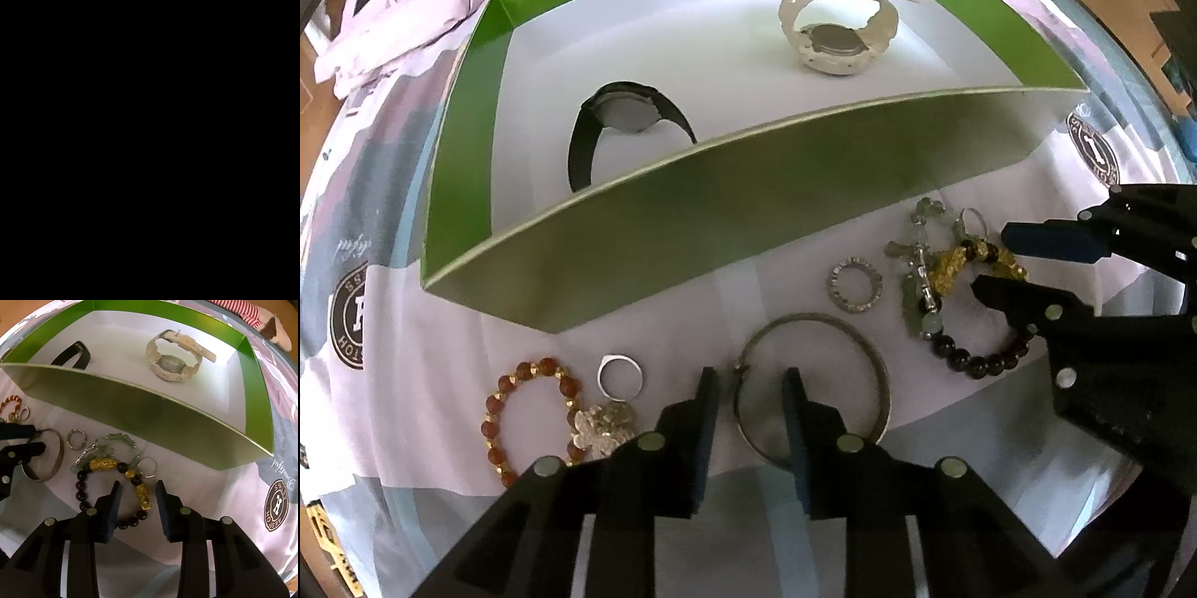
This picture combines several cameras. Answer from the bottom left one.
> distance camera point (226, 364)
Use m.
Approximately 0.185m
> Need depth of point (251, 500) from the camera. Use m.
Approximately 0.123m
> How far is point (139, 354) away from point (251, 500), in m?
Approximately 0.234m
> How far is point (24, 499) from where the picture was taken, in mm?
Approximately 99mm
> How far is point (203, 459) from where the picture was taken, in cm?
Approximately 12.1cm
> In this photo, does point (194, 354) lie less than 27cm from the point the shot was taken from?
Yes
